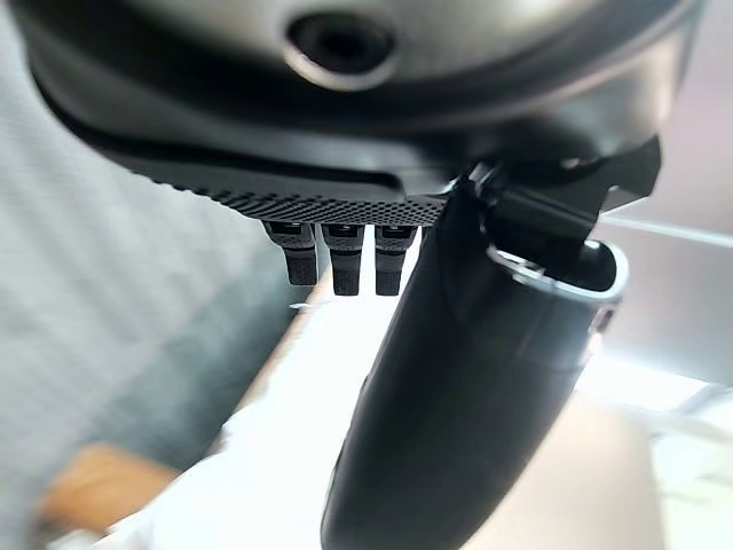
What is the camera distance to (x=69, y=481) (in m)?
0.816

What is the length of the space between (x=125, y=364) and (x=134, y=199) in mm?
432

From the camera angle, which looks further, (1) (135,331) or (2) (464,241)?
(1) (135,331)

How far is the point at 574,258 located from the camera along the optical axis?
0.213ft

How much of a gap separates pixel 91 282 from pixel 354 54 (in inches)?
39.32

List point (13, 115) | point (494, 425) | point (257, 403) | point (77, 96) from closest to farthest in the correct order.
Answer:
point (77, 96)
point (494, 425)
point (13, 115)
point (257, 403)

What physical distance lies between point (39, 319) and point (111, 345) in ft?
0.613

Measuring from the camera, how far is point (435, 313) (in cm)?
6.7

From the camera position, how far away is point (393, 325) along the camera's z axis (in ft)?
0.256

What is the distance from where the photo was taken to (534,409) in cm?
6.7

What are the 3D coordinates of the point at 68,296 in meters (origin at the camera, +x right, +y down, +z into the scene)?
(-0.683, 0.017, 0.749)

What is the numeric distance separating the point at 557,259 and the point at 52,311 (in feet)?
3.227

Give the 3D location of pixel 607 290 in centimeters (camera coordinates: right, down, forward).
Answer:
(4.0, 0.0, 6.2)

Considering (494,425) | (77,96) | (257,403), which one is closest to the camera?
(77,96)

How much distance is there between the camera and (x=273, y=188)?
0.217 feet

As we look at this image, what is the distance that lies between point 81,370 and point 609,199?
1080 millimetres

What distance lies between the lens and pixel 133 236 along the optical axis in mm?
866

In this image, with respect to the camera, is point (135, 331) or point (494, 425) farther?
point (135, 331)

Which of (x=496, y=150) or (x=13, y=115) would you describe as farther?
(x=13, y=115)

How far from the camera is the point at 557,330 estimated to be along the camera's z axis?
62 mm

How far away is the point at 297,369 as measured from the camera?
3.017 ft

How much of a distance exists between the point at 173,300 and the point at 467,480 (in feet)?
3.798

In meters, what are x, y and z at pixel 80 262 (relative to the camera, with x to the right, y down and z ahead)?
(-0.663, -0.056, 0.759)
